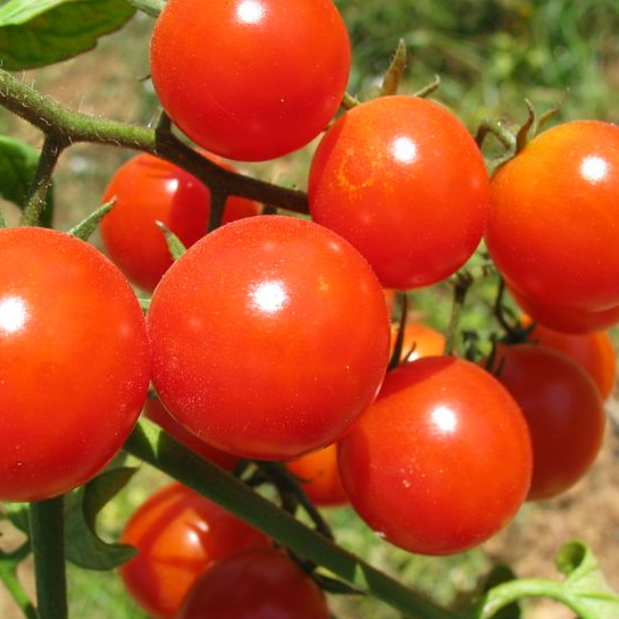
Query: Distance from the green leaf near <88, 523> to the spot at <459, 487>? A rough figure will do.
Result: 5 cm
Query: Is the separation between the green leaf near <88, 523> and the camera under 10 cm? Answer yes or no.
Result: no
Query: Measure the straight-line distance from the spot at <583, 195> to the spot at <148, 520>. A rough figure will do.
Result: 9 cm
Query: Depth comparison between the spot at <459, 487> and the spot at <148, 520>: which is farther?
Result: the spot at <148, 520>
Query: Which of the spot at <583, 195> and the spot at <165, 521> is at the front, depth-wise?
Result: the spot at <583, 195>
